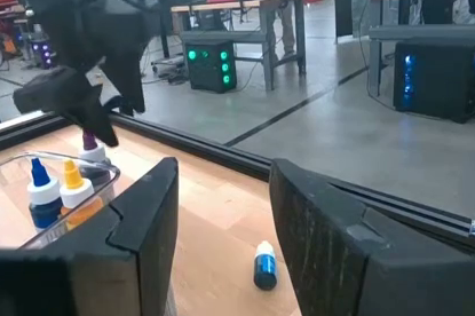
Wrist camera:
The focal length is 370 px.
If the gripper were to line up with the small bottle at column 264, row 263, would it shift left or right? Right.
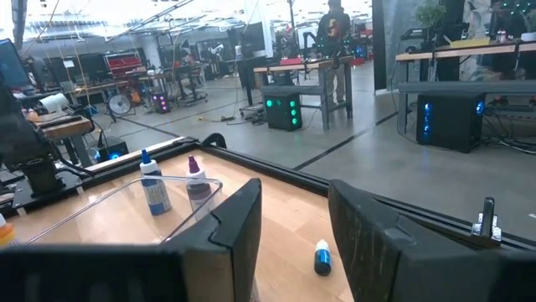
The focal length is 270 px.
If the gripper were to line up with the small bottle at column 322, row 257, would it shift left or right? Right.
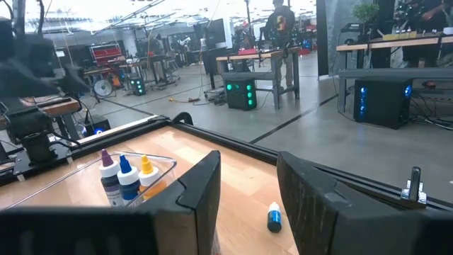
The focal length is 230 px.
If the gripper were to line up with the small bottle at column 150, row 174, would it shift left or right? Left.
